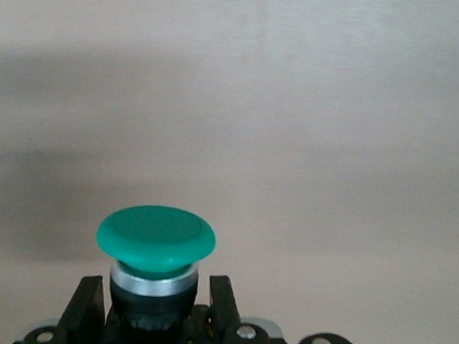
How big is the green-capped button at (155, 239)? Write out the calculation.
Actual size ≈ 3.7 cm
Edges: (97, 239), (214, 239)
Size in pixels = 214 - 97 = 117 px
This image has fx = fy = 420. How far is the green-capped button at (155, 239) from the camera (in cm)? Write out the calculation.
Distance = focal length × actual size / size in pixels = 420 × 3.7 / 117 = 13.3 cm
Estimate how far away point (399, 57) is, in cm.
28.6
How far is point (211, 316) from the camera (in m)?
0.147
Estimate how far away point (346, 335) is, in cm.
33.6
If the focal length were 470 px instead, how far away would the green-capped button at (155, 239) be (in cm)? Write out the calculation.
Distance = focal length × actual size / size in pixels = 470 × 3.7 / 117 = 14.9 cm
